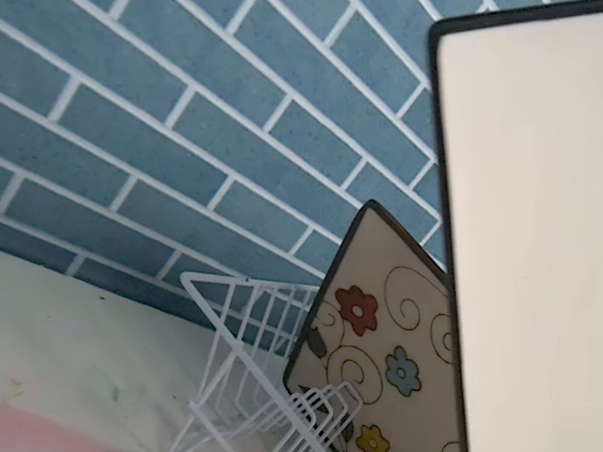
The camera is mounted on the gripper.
Pixel 172,440 or pixel 575,356: which one is farther away from the camera?
=> pixel 172,440
The flowered plate at 376,388 or pixel 382,47: which one is farther away from the camera?
=> pixel 382,47
Pixel 425,287 or pixel 274,42: which one is farther away from the camera?
=> pixel 274,42
